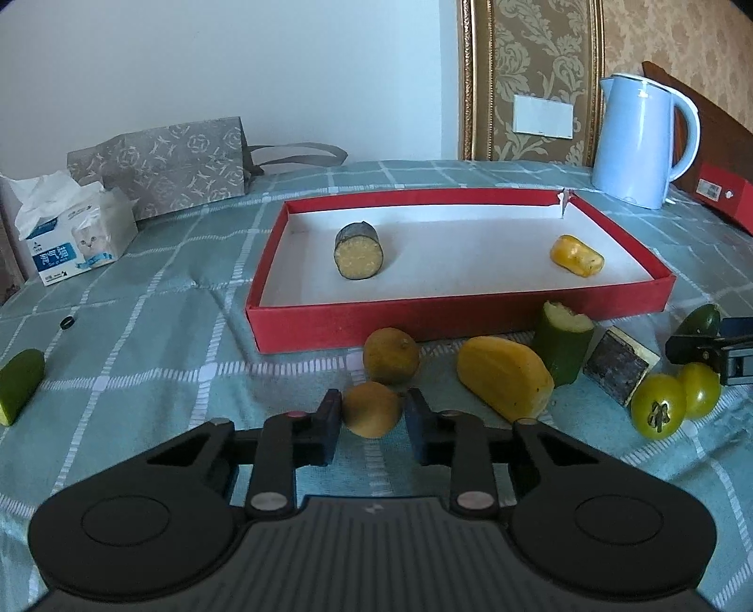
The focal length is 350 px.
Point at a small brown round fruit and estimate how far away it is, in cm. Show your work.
Position in the image: (370, 404)
Endpoints: (371, 381), (371, 438)
Apparent size = 438 - 381 = 57 px
Physical size ~ 2.5 cm
Distance from the camera = focal length * physical size / apparent size = 350 * 2.5 / 57 = 15.4 cm
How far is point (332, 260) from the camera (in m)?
0.29
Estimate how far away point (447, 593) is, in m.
0.04
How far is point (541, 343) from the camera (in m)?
0.18
